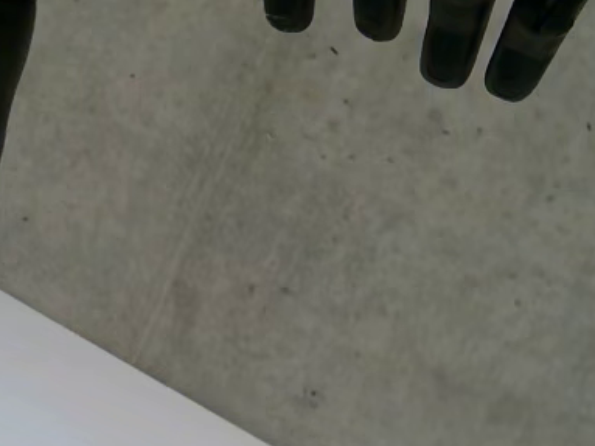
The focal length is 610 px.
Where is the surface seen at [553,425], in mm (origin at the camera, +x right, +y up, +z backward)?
(257, -203, -618)

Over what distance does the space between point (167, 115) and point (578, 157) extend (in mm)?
441

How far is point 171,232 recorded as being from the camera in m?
0.713

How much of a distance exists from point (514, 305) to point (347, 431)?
0.223m

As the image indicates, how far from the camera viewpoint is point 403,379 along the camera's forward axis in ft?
2.139

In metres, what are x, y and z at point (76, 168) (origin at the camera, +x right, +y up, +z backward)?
(-0.272, 0.067, -0.742)

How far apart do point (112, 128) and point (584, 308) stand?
554mm

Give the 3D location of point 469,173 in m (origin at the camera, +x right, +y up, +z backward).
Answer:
(0.174, 0.050, -0.637)

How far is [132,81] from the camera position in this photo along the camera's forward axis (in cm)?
72.4

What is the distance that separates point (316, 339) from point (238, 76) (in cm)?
30.5

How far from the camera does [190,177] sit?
2.322 ft

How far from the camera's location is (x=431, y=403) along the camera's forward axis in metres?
0.645

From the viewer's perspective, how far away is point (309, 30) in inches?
26.61

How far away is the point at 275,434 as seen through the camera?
683mm

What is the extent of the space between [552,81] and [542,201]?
117 millimetres

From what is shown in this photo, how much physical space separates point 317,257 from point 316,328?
7.9 centimetres

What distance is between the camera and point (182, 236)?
71.0 cm

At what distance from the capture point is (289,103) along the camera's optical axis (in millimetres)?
680
